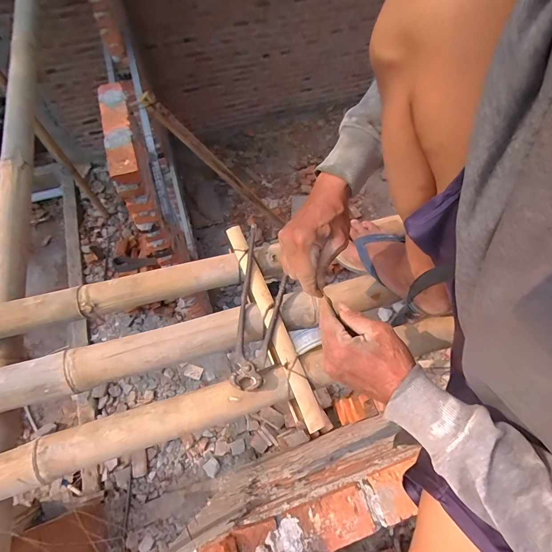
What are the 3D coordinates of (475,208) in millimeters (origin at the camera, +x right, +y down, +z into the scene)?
(177, -60, 286)

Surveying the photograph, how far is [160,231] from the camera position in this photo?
1.293 m

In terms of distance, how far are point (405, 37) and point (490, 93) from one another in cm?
8.0

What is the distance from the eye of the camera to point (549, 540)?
25.8cm

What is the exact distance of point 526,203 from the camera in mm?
232

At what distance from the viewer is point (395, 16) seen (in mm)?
257

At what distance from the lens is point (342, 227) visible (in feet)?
1.325

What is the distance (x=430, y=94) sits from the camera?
0.868ft

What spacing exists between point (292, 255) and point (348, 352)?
0.137 metres

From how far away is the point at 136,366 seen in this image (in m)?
0.540

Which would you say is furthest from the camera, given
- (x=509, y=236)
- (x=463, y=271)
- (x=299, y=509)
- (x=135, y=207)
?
(x=135, y=207)

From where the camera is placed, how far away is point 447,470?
30.4 centimetres

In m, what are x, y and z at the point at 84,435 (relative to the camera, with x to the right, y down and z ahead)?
(-0.285, 0.237, 0.480)

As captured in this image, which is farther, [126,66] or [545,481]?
[126,66]

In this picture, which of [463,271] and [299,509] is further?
[299,509]

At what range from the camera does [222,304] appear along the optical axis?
3.725 ft

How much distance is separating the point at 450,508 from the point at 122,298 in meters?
0.584

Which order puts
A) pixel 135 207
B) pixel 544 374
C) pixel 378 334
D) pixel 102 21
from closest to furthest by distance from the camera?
pixel 544 374, pixel 378 334, pixel 135 207, pixel 102 21

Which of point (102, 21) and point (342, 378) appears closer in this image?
point (342, 378)

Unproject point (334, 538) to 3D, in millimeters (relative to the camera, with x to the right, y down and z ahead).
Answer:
(106, 475, 583)

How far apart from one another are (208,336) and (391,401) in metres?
0.326

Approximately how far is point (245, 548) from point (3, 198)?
90.5cm

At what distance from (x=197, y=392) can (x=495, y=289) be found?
43.9 cm
